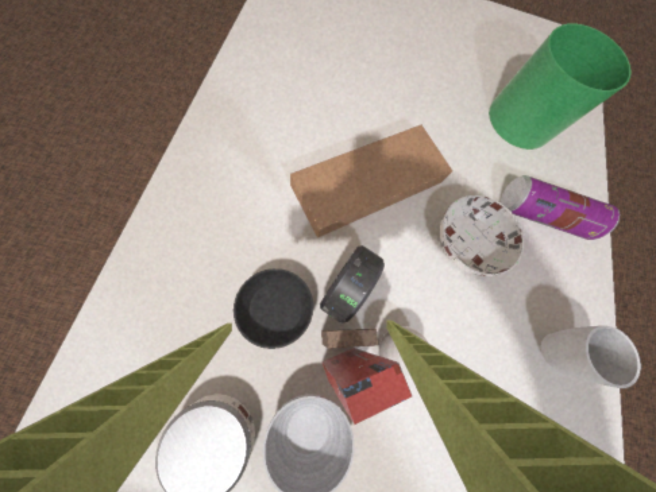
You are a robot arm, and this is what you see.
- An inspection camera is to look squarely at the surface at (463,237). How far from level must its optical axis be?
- 90 deg.
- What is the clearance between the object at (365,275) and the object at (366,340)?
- 7 millimetres.
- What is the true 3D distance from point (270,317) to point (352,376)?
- 152 millimetres.
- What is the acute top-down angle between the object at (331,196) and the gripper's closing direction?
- 26 deg.
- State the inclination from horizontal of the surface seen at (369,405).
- 0 deg.
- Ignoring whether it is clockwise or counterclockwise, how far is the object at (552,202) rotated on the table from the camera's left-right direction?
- 17 deg.
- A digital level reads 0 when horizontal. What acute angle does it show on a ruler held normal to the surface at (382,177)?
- 90 deg.
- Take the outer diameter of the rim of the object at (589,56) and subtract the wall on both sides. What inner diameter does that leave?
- 110 millimetres.
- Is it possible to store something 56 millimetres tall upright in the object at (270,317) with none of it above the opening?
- Nope.
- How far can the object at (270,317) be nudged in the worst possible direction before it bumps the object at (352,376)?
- 38 millimetres.
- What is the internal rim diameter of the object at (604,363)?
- 57 millimetres.
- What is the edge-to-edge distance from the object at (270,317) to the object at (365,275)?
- 7 millimetres.
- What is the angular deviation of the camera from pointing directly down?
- 19 deg.
